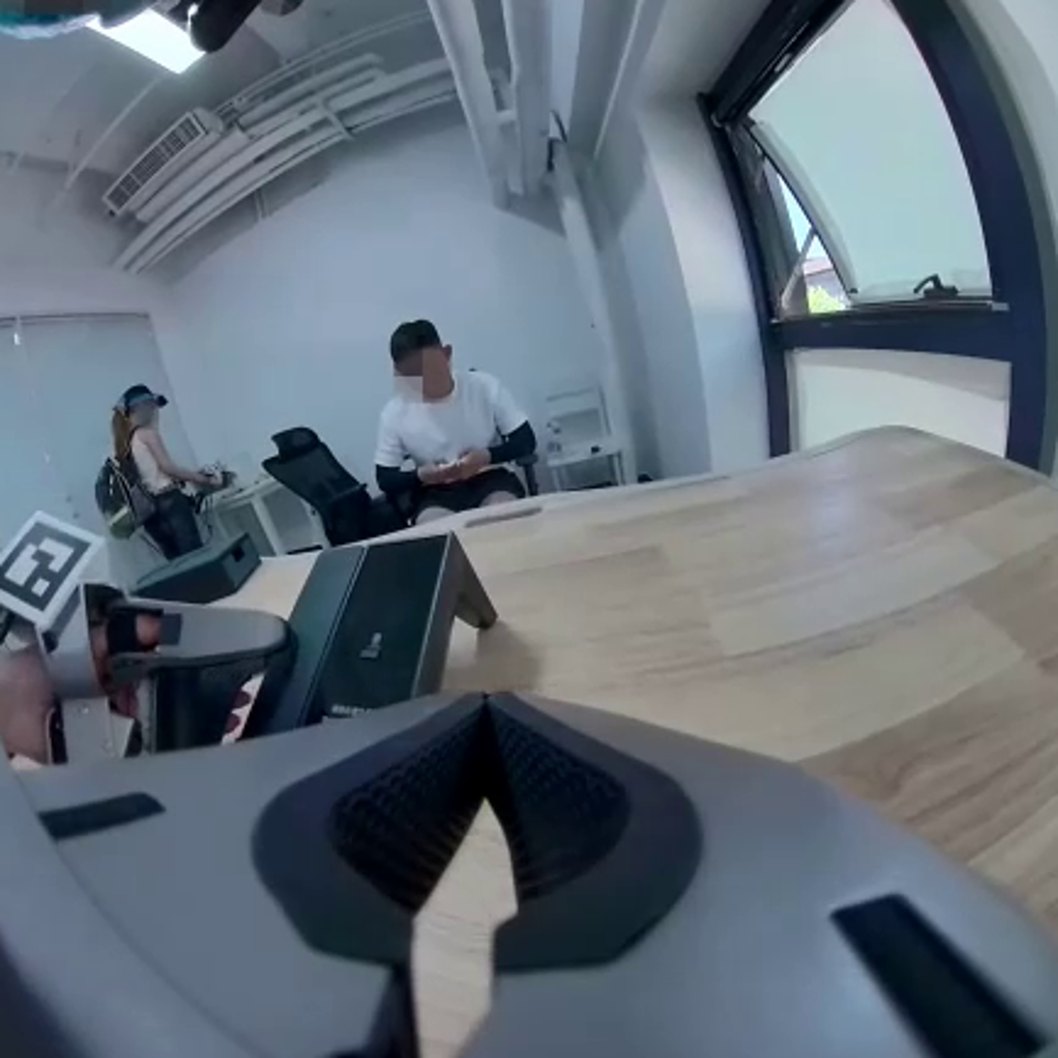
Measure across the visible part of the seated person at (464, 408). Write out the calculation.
True span ≈ 53.2 cm
Edge pixels: (376, 430), (514, 397)
Apparent span = √((514 - 376)² + (430 - 397)²) = 142 px
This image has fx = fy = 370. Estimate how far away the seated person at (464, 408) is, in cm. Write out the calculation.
Depth = focal length · true span / apparent span = 370 · 53.2 / 142 = 138.6 cm
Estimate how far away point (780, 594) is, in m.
0.222
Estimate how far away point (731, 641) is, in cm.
20.3
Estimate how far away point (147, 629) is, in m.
0.155
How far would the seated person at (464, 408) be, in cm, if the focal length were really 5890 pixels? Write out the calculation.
Depth = focal length · true span / apparent span = 5890 · 53.2 / 142 = 2206.7 cm
